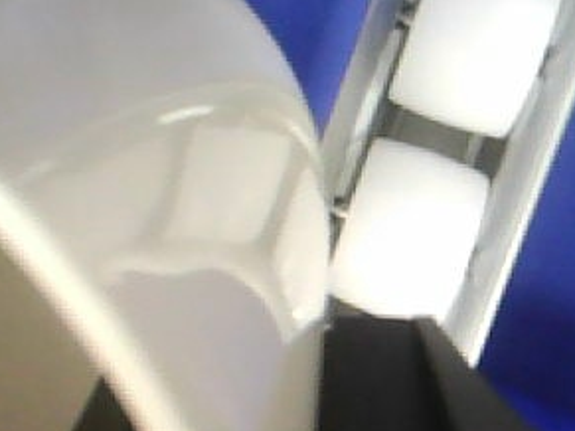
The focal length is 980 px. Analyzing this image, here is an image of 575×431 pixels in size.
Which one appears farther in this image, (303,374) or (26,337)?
(26,337)

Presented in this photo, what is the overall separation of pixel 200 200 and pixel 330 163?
0.095 m

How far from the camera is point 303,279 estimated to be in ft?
0.349

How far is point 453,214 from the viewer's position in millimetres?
175

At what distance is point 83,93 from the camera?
0.269ft

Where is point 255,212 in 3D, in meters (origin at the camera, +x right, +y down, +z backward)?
(-0.003, 0.000, -0.099)

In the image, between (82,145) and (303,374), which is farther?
(303,374)

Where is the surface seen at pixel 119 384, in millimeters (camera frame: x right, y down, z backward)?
(-12, 12, -74)

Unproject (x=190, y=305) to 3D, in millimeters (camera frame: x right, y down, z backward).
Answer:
(-8, 7, -82)

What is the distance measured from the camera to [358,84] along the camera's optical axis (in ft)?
0.592

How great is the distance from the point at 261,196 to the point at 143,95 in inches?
0.75

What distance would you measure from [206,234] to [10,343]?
0.087 metres

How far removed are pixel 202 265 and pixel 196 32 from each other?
29 millimetres

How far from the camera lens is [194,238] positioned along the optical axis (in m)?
0.087

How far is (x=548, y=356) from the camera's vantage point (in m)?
0.632

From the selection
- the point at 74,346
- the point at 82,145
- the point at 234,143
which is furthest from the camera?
the point at 74,346

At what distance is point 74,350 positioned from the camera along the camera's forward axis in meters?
0.163

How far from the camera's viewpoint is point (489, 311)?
0.589 feet

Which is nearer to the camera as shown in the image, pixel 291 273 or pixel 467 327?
pixel 291 273

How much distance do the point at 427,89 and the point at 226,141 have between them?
86 mm

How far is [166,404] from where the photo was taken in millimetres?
74

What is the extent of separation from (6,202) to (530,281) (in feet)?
2.017

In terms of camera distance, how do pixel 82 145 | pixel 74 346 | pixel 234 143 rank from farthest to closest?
pixel 74 346, pixel 234 143, pixel 82 145
